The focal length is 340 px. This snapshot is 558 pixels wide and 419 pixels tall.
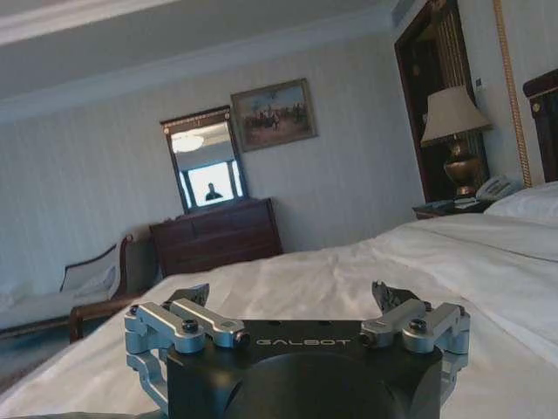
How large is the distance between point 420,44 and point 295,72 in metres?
1.244

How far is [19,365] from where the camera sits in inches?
110.57

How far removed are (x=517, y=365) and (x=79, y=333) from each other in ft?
6.049

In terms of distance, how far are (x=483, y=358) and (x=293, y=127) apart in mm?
3239

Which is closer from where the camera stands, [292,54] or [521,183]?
[521,183]

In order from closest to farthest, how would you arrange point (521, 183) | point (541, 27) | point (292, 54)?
point (541, 27) → point (521, 183) → point (292, 54)

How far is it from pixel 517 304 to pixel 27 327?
370.4cm

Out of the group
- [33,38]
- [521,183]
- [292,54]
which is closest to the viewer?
[521,183]

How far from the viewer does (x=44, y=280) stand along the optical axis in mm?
3722

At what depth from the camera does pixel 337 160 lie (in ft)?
11.765

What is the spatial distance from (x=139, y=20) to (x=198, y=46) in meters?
0.747

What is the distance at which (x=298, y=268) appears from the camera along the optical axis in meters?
1.384

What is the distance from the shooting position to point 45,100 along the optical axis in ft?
11.805

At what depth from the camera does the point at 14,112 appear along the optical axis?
3614 mm

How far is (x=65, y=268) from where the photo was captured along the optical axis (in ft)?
12.126

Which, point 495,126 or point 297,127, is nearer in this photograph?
point 495,126

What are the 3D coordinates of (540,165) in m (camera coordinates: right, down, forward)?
(1.479, -0.254, 1.877)

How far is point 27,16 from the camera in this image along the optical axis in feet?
8.326

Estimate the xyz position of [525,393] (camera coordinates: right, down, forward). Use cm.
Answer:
(32.4, 23.6, 43.8)

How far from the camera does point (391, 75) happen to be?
3.520 meters

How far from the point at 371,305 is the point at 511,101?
1877 mm

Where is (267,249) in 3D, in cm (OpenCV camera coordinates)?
(-7.1, 35.2, 316.9)

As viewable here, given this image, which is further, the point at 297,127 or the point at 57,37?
the point at 297,127
